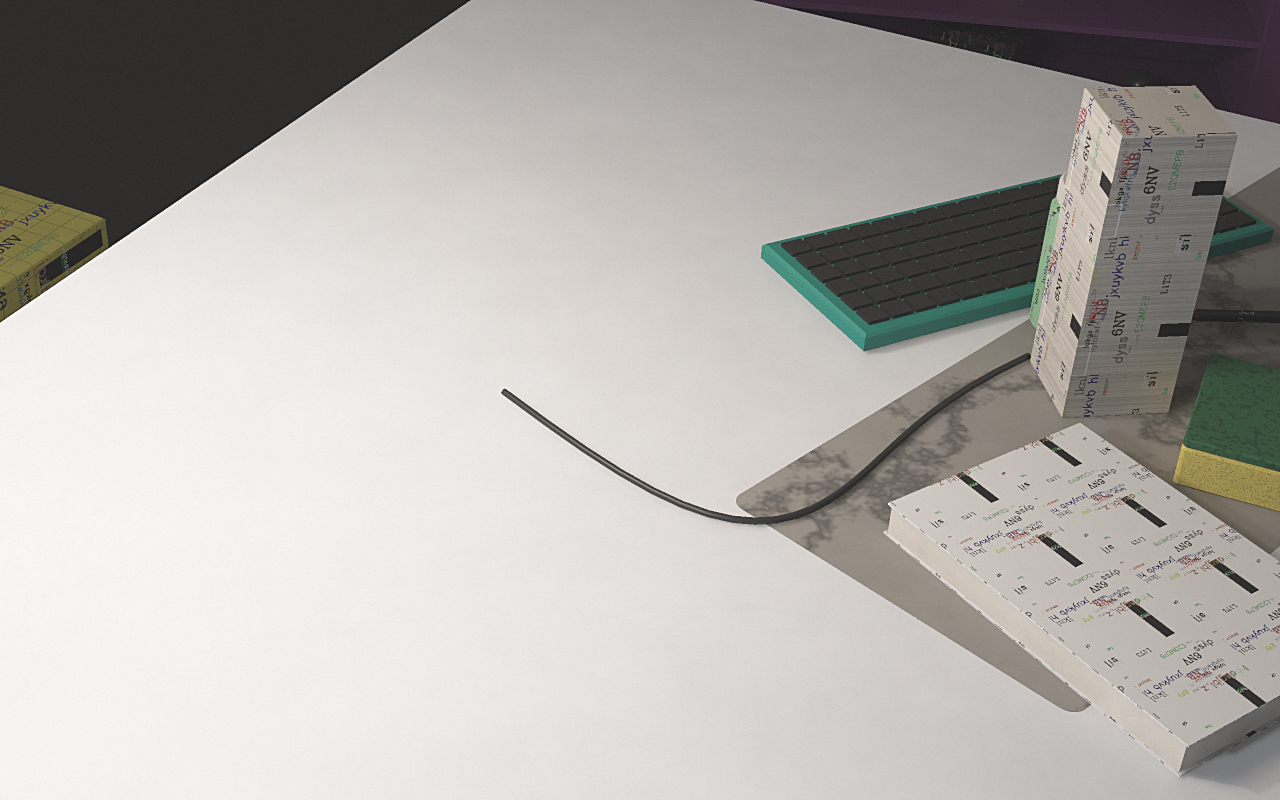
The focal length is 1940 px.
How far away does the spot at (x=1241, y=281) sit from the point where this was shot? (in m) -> I'd estimate 1.372 m.
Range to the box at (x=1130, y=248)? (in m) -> Somewhere near 1.153 m.
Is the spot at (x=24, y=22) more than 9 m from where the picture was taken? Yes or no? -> no
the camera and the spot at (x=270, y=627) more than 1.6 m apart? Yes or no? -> no
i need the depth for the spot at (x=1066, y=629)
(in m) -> Roughly 1.021 m.
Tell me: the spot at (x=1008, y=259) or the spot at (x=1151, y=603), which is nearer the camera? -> Should be the spot at (x=1151, y=603).
